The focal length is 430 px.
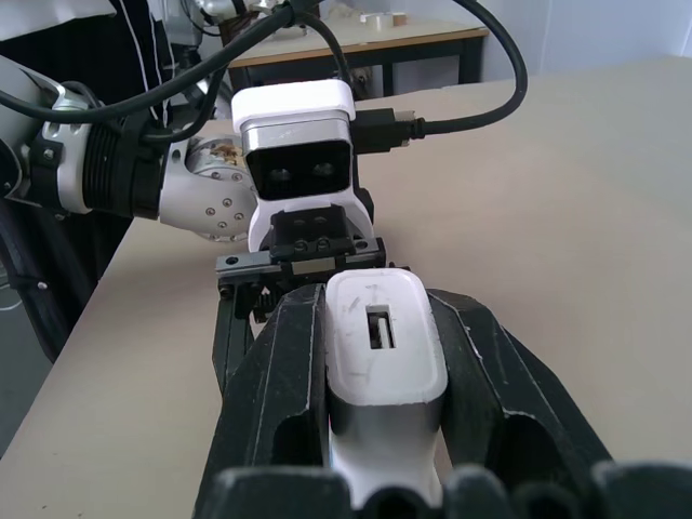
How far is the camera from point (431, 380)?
0.246 feet

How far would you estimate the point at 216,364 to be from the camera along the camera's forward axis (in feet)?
0.534

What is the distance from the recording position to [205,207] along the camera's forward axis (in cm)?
25.5

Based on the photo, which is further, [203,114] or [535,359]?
[203,114]

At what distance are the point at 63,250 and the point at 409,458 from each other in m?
1.110

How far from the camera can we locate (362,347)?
0.081 m

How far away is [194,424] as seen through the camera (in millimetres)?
188

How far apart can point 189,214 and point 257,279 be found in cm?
9.6

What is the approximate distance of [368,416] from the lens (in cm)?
7.4

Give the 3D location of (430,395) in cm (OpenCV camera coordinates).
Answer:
(1.5, 2.3, 7.3)

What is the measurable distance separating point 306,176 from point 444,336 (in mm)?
119

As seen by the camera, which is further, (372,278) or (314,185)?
(314,185)

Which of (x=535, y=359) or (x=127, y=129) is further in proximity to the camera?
(x=127, y=129)

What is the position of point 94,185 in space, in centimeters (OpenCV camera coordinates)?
(-13.9, -4.2, 23.9)

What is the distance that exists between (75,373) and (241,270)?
0.406ft

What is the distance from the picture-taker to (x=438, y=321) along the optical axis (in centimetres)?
8.5

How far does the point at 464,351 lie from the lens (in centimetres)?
7.1

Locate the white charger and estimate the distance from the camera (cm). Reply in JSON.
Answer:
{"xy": [384, 351], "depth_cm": 8.0}
